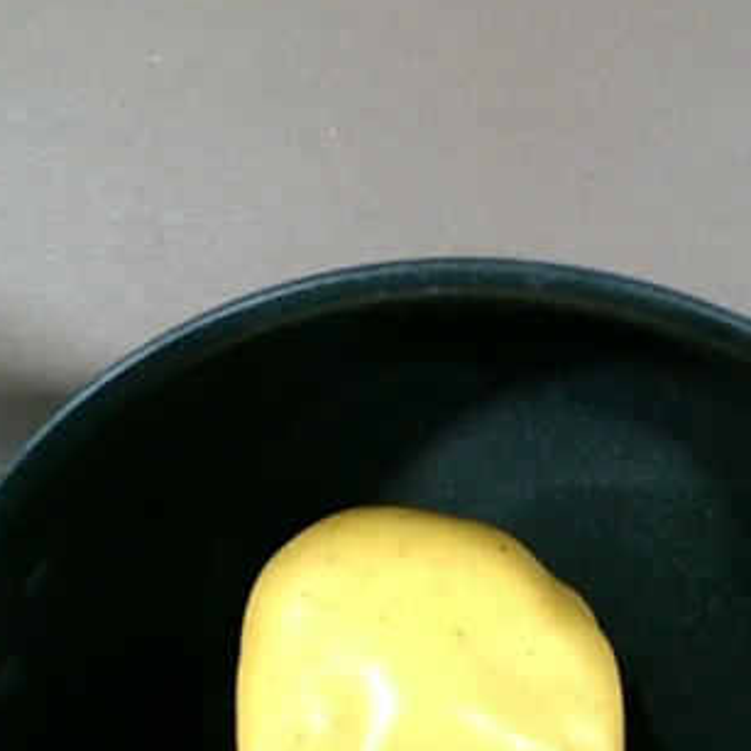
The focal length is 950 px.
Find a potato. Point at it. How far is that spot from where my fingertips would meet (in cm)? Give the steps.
Where the fingertips would meet: at (440, 730), depth ≈ 16.4 cm
Potato: at (429, 737), depth ≈ 12.6 cm
Forward = object depth − fingertip depth = 12.6 − 16.4 = -3.8 cm
Right of the fingertips ≈ 0.1 cm
Down from the fingertips ≈ -1.3 cm
Distance = √(forward² + right² + down²) = √((-3.8)² + 0.1² + (-1.3)²) = 4.0 cm
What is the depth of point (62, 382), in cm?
21.4
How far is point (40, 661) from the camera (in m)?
0.153
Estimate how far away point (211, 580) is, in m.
0.189
